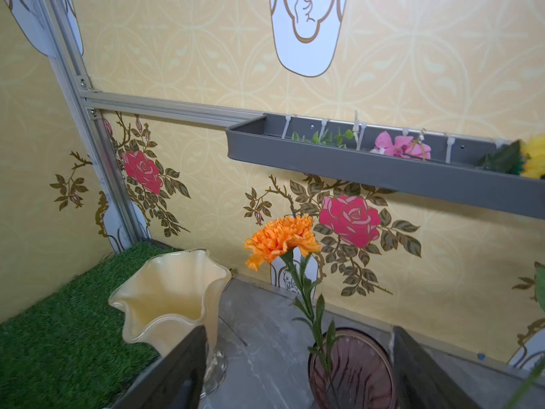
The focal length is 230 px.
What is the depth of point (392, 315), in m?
0.533
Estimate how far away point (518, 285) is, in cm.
41.4
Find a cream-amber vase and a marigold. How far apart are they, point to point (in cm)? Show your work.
Cream-amber vase: at (168, 300), depth: about 36.5 cm
Marigold: at (286, 233), depth: about 21.0 cm
Difference across the image: about 22.6 cm
Depth difference = 36.5 - 21.0 = 15.5 cm
Straight-line distance = sqrt(difference across the image^2 + depth difference^2) = sqrt(22.6^2 + 15.5^2) = 27.4 cm
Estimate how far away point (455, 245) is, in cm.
42.2
